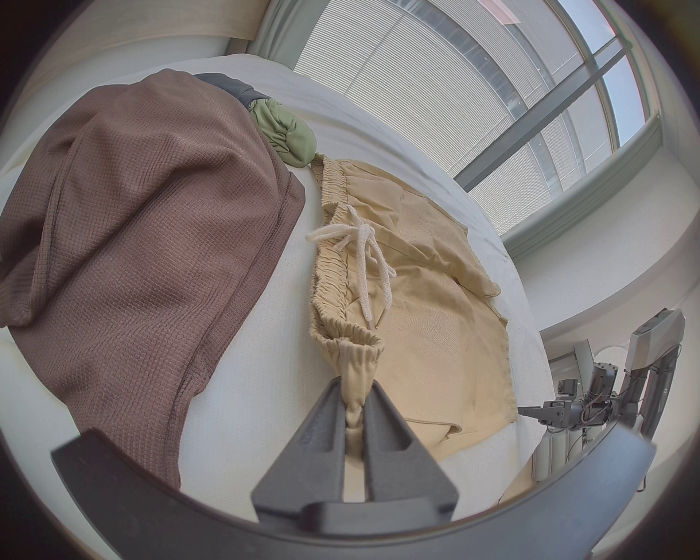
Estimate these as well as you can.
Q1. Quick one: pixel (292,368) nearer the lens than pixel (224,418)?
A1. No

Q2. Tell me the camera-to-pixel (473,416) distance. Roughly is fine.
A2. Around 19 centimetres

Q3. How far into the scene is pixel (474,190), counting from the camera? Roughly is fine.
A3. Around 121 centimetres

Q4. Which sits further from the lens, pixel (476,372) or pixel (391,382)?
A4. Pixel (476,372)

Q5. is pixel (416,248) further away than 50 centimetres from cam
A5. No

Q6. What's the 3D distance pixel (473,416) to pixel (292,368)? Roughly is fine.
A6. Around 24 centimetres

